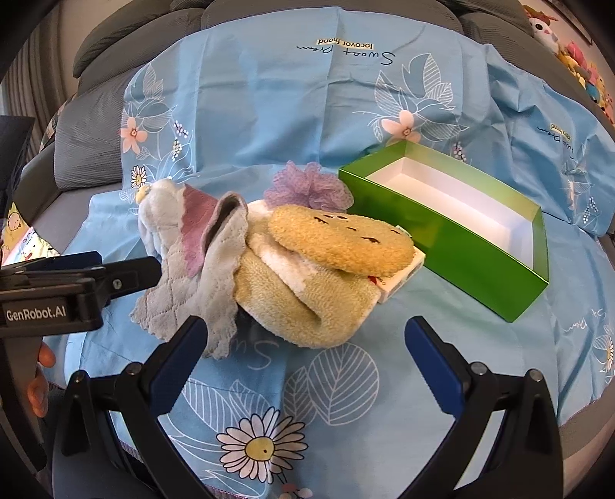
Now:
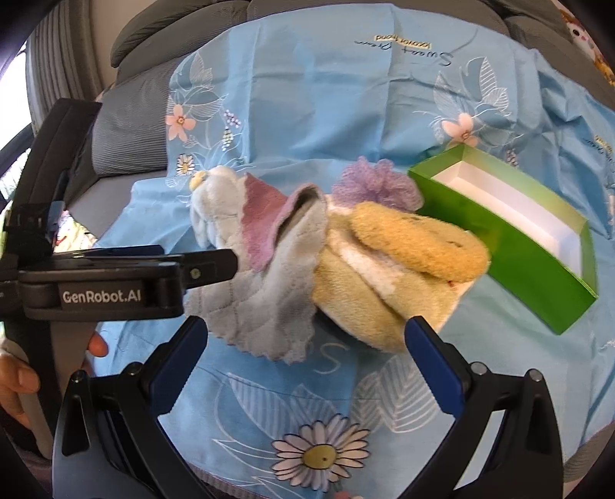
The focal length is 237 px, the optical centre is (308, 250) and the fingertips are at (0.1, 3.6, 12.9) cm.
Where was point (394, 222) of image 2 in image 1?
[303, 222]
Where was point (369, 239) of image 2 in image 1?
[282, 240]
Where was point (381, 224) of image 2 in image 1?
[290, 226]
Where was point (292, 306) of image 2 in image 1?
[218, 307]
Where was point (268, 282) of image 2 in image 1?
[200, 286]
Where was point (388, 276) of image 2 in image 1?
[301, 274]
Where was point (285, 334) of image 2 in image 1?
[213, 333]
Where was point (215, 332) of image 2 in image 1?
[158, 334]
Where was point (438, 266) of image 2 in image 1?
[347, 262]
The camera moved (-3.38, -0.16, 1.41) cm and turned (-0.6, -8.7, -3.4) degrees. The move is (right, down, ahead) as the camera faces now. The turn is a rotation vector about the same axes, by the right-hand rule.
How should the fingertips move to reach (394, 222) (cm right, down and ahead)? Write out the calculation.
Match in image 1: (303, 222)
Lens distortion: too large to triangulate
Estimated depth ≈ 14.5 cm
Right of the camera ≈ 5.5 cm
Down from the camera ≈ -1.9 cm
Offset = (right, down, depth) − fingertips = (5.5, -1.9, 14.5) − (0.1, 3.6, 12.9) = (5.4, -5.5, 1.6) cm
Would the fingertips close on that exact spot? no
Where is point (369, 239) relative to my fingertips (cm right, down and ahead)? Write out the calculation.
Match in image 1: (282, 240)
Lens distortion: small
Without the rotation = (282, 240) rotated by (0.6, 8.7, 3.4) degrees = (319, 237)
Disparity in x = 319 − 369 = -50 px
Pixels from centre = 319 − 308 = 11 px
Depth = (focal length × move right − pixels from centre × move ahead) / disparity = (237 × (-3.38) − 11 × 1.41) / (-50) = (-801.06 − 15.51) / (-50) = -816.57 / (-50) = 16.3 cm
Right of the camera = (x − centre x) × depth / focal length = (369 − 308) × 16.3 / 237 = 4.2 cm
Down from the camera = (y − centre y) × depth / focal length = (239 − 250) × 16.3 / 237 = -0.8 cm
Offset = (right, down, depth) − fingertips = (4.2, -0.8, 16.3) − (0.1, 3.6, 12.9) = (4.1, -4.4, 3.4) cm
Would the fingertips close on that exact spot? no
